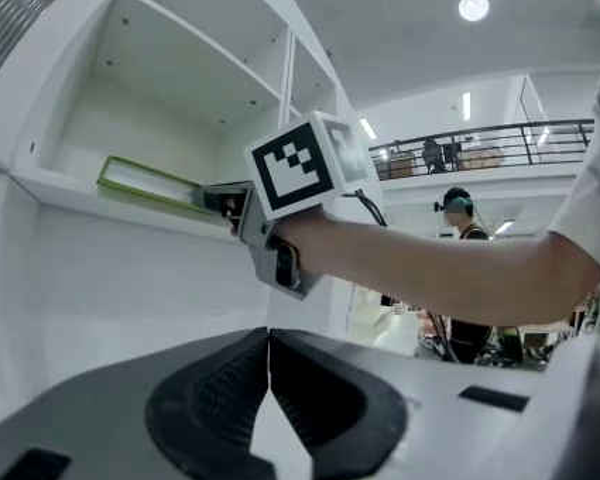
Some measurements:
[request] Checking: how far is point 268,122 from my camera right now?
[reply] The depth is 17.6 in.
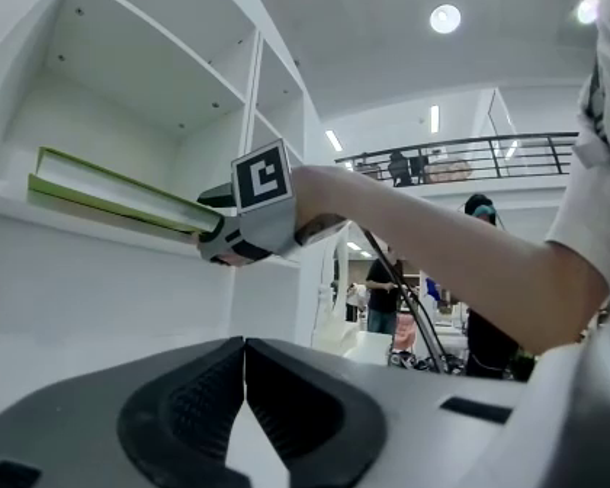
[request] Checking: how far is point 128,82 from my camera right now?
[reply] The depth is 10.8 in.
